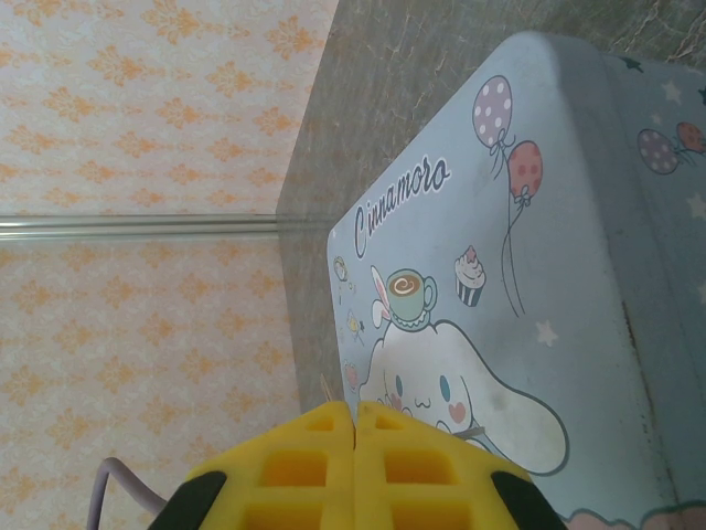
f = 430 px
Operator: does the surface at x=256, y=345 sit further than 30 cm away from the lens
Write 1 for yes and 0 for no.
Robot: 1
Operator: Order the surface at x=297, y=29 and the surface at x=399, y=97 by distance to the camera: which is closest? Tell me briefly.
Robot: The surface at x=399, y=97, I think.
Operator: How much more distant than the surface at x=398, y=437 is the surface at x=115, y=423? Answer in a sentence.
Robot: Depth difference is 59.4 cm.
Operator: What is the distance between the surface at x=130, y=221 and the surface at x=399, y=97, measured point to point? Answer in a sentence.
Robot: I'd say 63.1 cm.
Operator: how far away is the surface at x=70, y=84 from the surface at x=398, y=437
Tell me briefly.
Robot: ~59.2 cm
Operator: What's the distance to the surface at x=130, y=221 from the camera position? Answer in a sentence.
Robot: It's about 76.9 cm away.
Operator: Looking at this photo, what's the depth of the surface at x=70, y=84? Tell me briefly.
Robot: 49.6 cm.
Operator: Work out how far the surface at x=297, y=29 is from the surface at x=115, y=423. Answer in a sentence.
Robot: My estimate is 62.8 cm.
